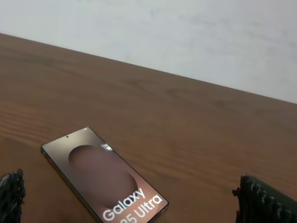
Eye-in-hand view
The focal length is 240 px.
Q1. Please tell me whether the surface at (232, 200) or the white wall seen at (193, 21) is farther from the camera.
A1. white wall seen at (193, 21)

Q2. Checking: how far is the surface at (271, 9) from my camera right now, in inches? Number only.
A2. 21

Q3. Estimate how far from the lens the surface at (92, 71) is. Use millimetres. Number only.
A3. 525

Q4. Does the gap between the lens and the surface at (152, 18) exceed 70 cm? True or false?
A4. false

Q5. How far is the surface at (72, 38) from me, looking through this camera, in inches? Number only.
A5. 23

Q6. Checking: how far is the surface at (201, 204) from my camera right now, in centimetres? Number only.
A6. 31

